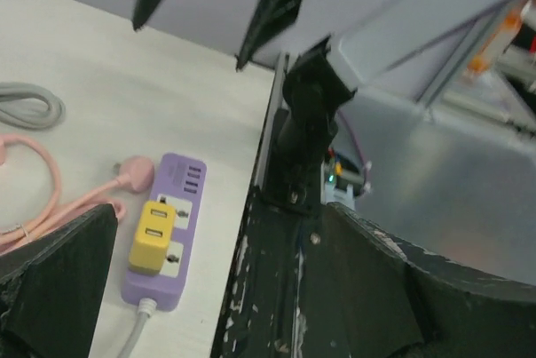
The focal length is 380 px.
Operator: Does the yellow plug at (148,250) span more than 6 centimeters in width?
Robot: no
Operator: Does the yellow plug at (148,250) have to shift right or left so it's in the horizontal middle of the photo?
Robot: right
Operator: Vertical direction only, in the image: which way is the pink plug at (136,168) from the yellow plug at (148,250), up or down?
Robot: up
